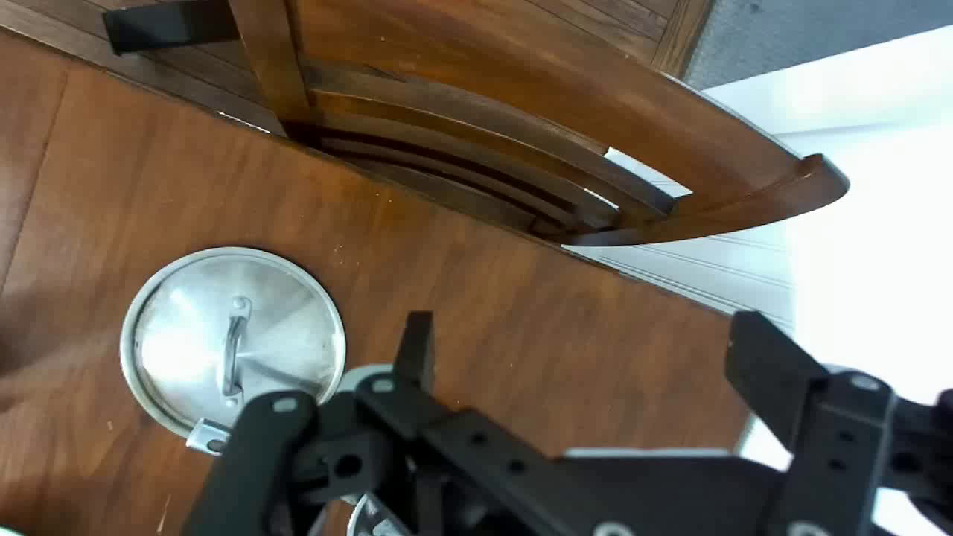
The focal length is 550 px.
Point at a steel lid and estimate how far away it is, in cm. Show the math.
Position in the image: (229, 300)
Opposite edges: (122, 364), (334, 306)
Apparent span = √((334 - 122)² + (364 - 306)²) = 220 px
Real span ≈ 19.3 cm
Distance = focal length · real span / apparent span = 550 · 19.3 / 220 = 48.2 cm
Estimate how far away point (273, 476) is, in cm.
8.8
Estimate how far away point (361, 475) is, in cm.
11.5
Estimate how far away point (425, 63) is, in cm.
37.9
